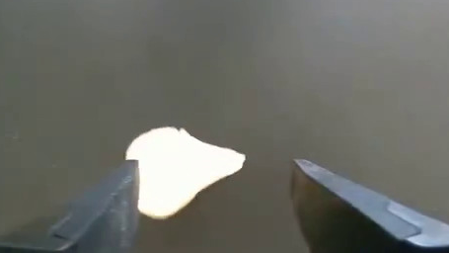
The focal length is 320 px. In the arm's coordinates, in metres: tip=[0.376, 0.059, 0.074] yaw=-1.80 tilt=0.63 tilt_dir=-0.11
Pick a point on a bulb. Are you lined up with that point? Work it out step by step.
Bulb: pixel (174, 169)
Going straight down, the gripper lands at: (224, 192)
Gap right in the image ~ -0.028 m
Gap up in the image ~ 0.012 m
Image right, in the arm's axes = (cos(yaw), sin(yaw)) = (cos(-1.80), sin(-1.80)) = (-0.227, -0.974)
Image up, in the arm's axes = (-sin(yaw), cos(yaw)) = (0.974, -0.227)
Move = gap right * image right + gap up * image up = -0.028 * (-0.227, -0.974) + 0.012 * (0.974, -0.227) = (0.018, 0.025) m
Target = tip + move = (0.376, 0.059) + (0.018, 0.025) = (0.394, 0.084) m
Length of the move = sqrt(0.018**2 + 0.025**2) = 0.031 m
Lined up (within 0.02 m)? 0.031 >= 0.02, so no
